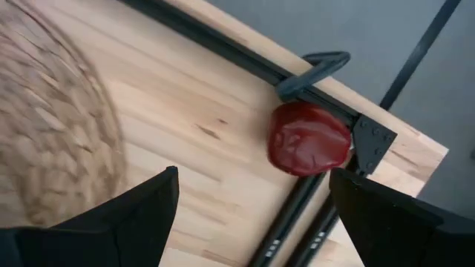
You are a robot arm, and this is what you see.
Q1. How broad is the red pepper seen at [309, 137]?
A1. Approx. 0.083m.

